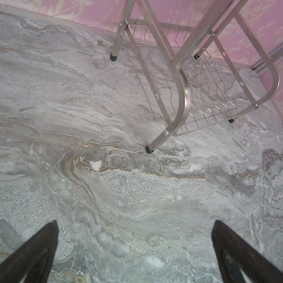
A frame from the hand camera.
- horizontal and vertical end effector correction for the dish rack at pixel (180, 98): 6.6 centimetres to the right, then 3.5 centimetres up
- the dish rack at pixel (180, 98) along-axis offset from the jaw tips: 16.1 centimetres
